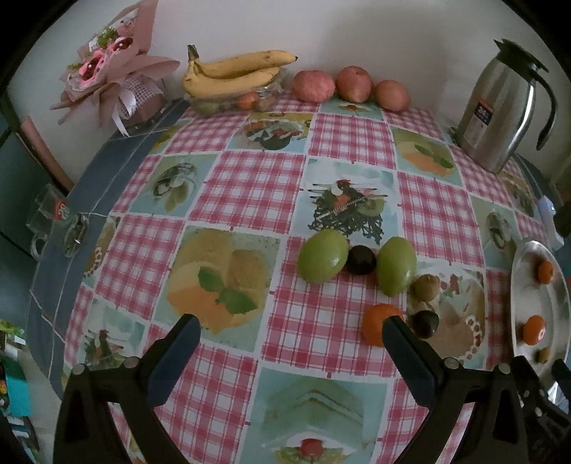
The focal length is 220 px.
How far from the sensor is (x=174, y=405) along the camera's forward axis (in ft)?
0.50

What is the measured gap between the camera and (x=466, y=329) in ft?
0.55

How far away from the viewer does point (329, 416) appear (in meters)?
0.15

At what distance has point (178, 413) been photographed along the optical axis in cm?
14.7

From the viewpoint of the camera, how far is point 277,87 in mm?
309

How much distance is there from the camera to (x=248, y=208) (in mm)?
245

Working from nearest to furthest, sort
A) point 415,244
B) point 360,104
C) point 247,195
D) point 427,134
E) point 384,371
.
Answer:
point 384,371 → point 415,244 → point 247,195 → point 427,134 → point 360,104

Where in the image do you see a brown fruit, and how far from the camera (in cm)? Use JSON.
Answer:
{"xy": [427, 287], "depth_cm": 17.3}

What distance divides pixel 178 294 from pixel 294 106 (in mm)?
370

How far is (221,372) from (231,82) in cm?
42.5

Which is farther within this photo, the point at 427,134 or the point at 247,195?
the point at 427,134

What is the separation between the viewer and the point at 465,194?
0.24m

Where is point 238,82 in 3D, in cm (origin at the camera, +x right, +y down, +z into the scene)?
(-8.8, -29.5, 29.2)

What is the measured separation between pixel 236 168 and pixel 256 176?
36 millimetres

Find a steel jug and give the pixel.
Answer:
[500, 107]

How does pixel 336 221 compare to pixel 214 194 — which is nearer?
pixel 336 221

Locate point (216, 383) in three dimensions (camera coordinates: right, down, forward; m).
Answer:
(-0.066, 0.119, 0.164)

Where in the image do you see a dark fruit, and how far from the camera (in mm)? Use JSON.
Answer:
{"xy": [361, 260], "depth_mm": 190}

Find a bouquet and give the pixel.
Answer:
(111, 75)

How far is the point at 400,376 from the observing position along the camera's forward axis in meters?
0.16

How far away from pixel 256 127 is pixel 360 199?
20.8 cm
